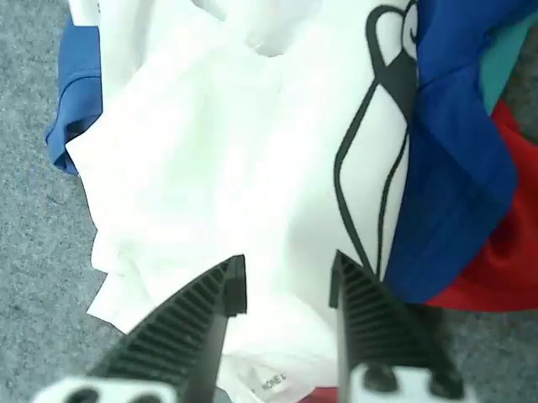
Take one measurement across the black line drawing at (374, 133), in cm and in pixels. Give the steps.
Physical size ≈ 2.4 cm
Opposite edges: (348, 128), (407, 141)
Apparent size = √((407 - 348)² + (141 - 128)²) = 60 px
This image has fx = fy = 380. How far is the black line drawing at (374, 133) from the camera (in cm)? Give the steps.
Distance from the camera = focal length · physical size / apparent size = 380 · 2.4 / 60 = 15.2 cm
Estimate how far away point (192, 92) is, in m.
0.173
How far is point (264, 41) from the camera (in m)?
0.165
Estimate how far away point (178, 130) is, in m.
0.176
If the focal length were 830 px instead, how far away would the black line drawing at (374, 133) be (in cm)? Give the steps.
Distance from the camera = focal length · physical size / apparent size = 830 · 2.4 / 60 = 33.2 cm
